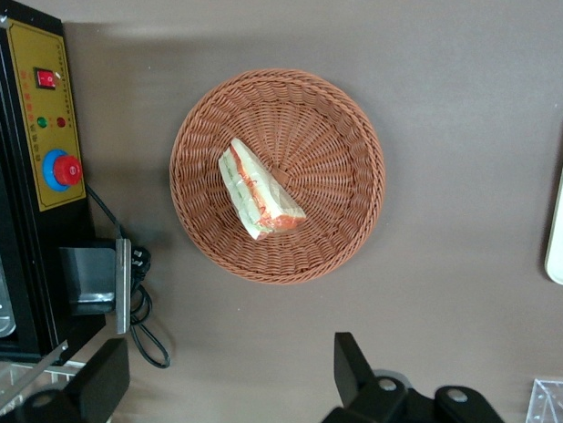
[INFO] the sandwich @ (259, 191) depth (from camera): 17.2 in
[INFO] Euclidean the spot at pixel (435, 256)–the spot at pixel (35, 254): 22.1 in
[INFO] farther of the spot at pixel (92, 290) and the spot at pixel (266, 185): The spot at pixel (92, 290)
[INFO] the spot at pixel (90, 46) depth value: 20.3 in
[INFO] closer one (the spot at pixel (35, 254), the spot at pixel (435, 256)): The spot at pixel (35, 254)
